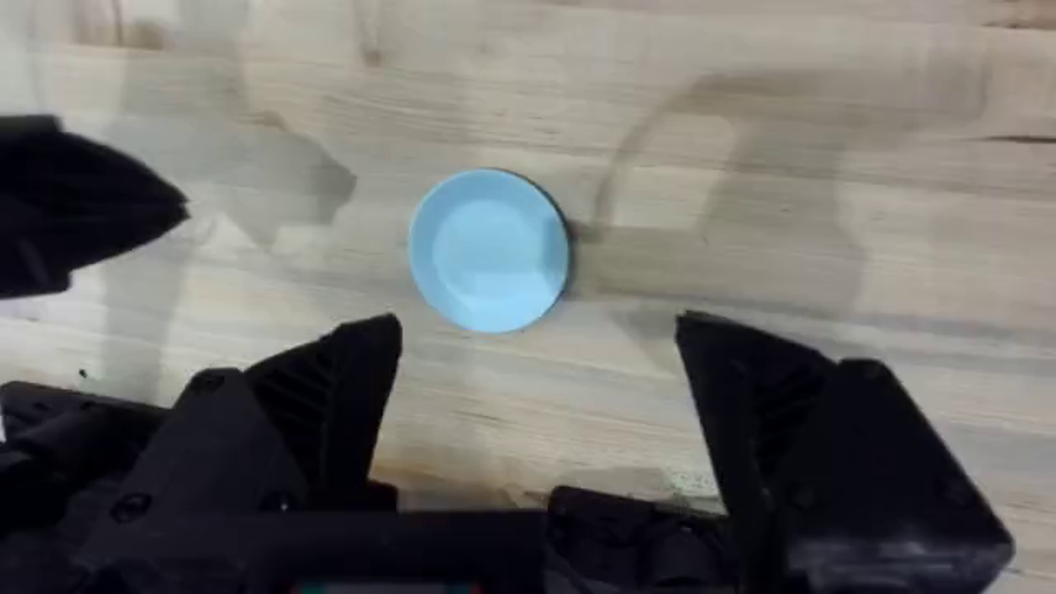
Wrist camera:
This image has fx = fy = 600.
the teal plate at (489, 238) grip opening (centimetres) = 11.3
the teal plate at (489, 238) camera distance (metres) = 0.418
